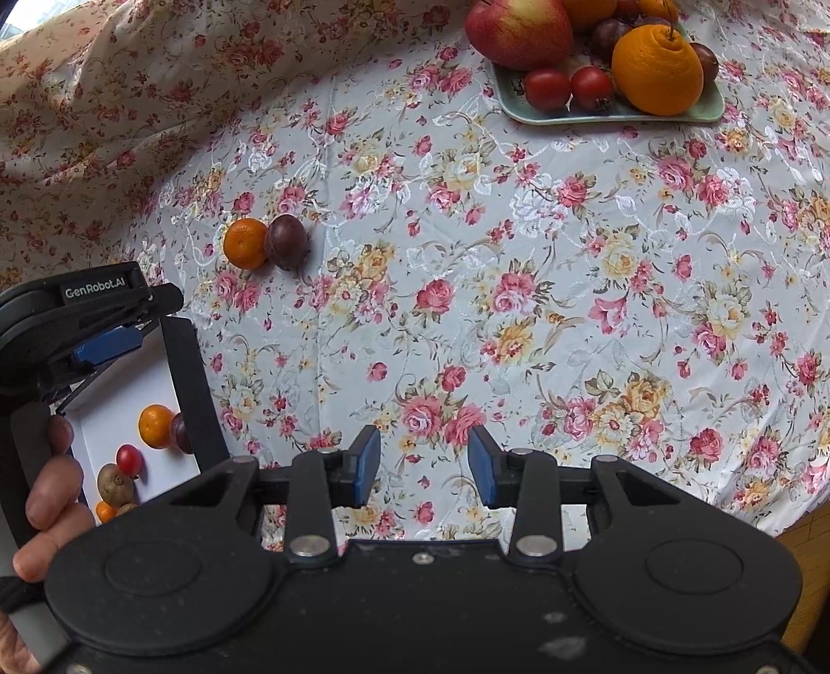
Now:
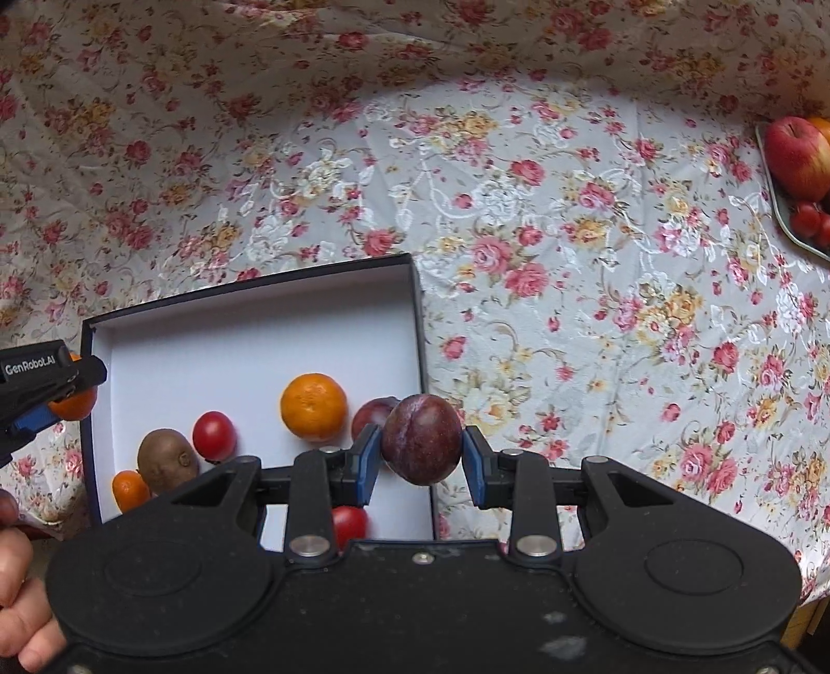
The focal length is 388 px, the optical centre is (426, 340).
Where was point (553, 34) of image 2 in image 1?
[241, 71]
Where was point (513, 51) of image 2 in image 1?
[231, 97]
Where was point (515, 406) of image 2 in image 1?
[256, 396]
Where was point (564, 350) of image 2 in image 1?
[277, 343]
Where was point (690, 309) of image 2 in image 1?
[381, 263]
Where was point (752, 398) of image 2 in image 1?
[485, 332]
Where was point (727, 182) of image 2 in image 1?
[430, 105]
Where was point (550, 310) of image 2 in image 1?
[264, 314]
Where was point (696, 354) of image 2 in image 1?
[394, 306]
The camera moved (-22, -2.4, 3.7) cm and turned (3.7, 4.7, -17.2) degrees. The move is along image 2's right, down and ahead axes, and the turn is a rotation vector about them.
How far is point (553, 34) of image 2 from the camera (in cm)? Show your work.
Same point in image 1: (241, 71)
Lens distortion: too large to triangulate
Estimated depth ≈ 23.5 cm
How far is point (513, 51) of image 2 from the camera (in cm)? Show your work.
Same point in image 1: (231, 97)
Lens distortion: too large to triangulate
Estimated depth ≈ 26.5 cm
